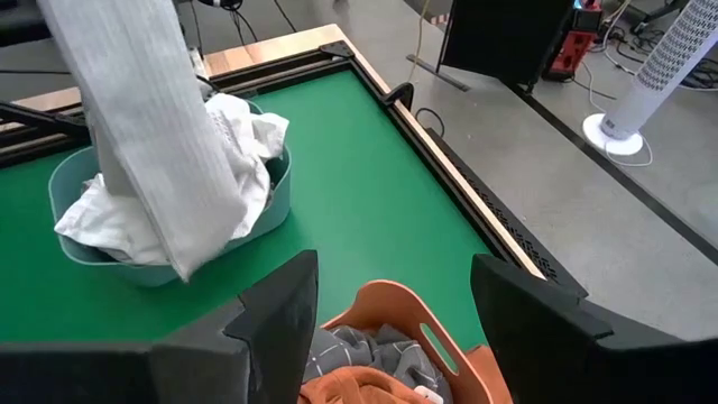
To open up space between the gripper and the rust-orange towel @ (357, 385), which way should the gripper move sideways?
Right
So in this frame, is the dark grey towel @ (344, 347) off to the right or the left of the gripper?
Left
Looking at this image, would you say the orange basket @ (387, 303) sits more than 0.14 metres from the gripper's fingertips in a direct line? Return a boolean.
True
Considering only vertical motion in the image, which direction moves the gripper toward the dark grey towel @ (344, 347)?
Down
Direction in the image for moving the rust-orange towel @ (357, 385) to the orange basket @ (387, 303)? Answer up or down.
Up
